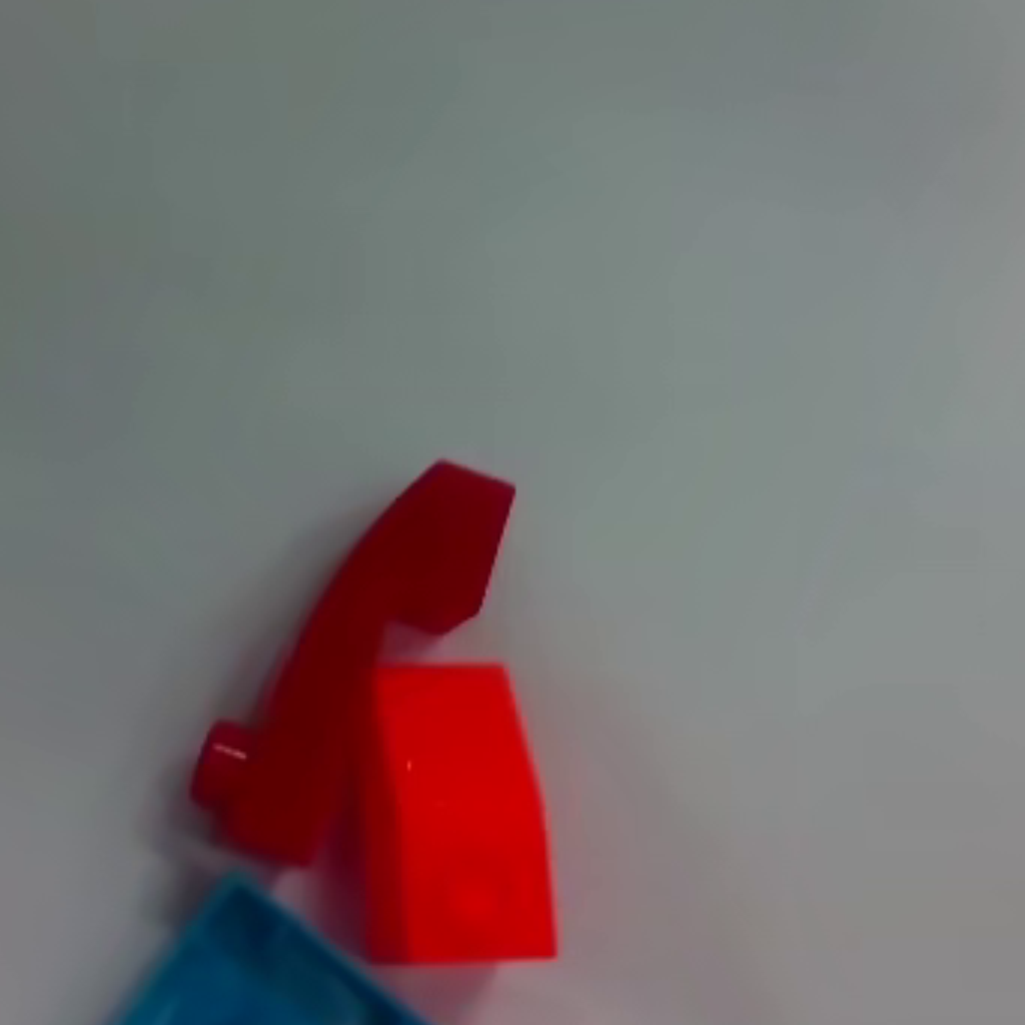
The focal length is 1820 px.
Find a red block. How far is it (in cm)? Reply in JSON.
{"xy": [451, 795], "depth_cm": 19.2}
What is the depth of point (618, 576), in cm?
21.6
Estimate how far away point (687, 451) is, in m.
0.222
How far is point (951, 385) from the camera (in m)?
0.230
